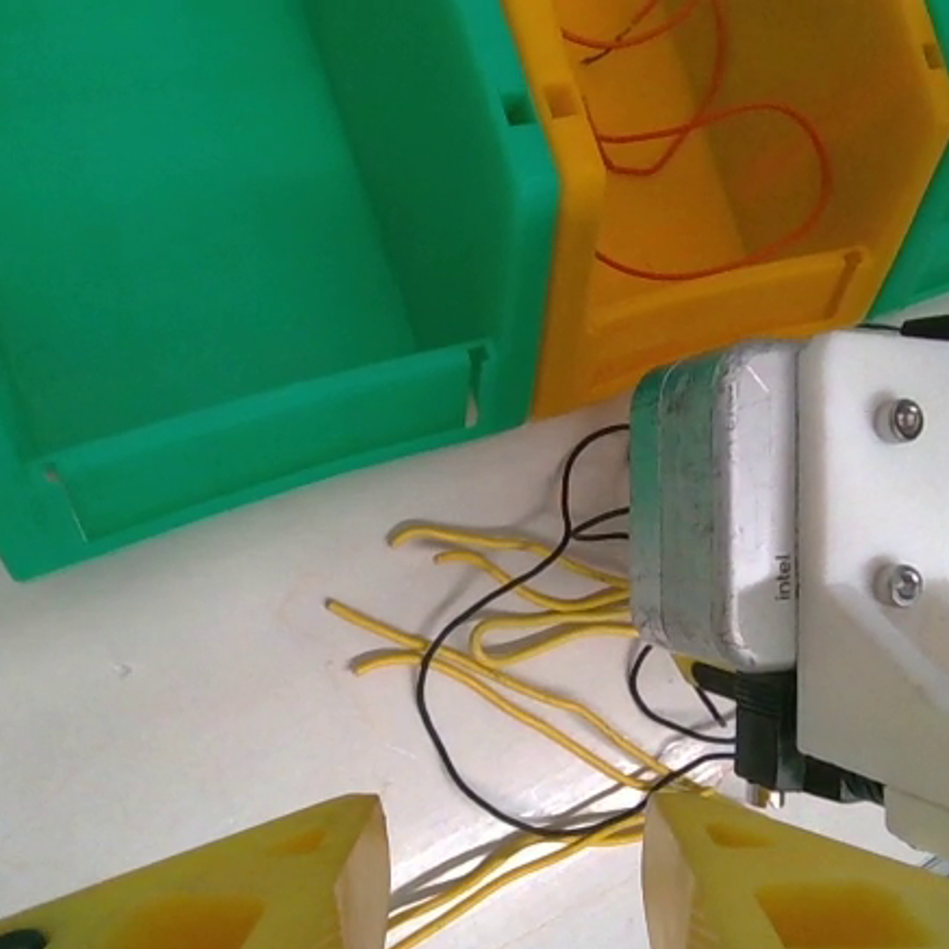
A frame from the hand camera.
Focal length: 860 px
<question>Toward which side of the frame must the green plastic bin at (192, 259) be moved to get to the orange bin at (815, 103)? Pick left or right.
1: left 2: right</question>
<answer>2</answer>
<question>Relative to where the orange bin at (815, 103) is in the frame, is the green plastic bin at (192, 259) up or down?
1: up 2: down</question>
<answer>2</answer>
<question>Is the gripper's fingertip position past the orange bin at (815, 103) after moving 83 millimeters forward?
1: Yes 2: No</question>
<answer>2</answer>
